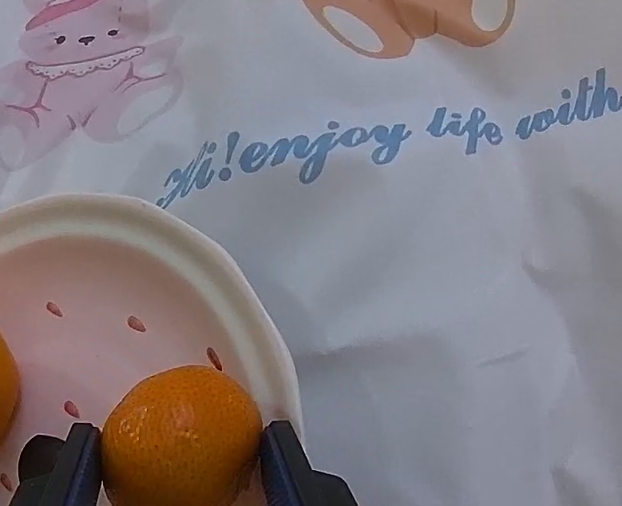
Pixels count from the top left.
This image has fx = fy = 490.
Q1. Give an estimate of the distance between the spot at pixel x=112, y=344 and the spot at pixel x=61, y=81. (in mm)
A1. 140 mm

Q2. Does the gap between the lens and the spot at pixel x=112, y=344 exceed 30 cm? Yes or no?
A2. no

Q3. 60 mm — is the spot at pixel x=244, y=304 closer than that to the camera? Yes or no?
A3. no

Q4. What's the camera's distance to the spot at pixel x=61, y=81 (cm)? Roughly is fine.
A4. 21 cm

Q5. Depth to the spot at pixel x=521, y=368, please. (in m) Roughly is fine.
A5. 0.14 m

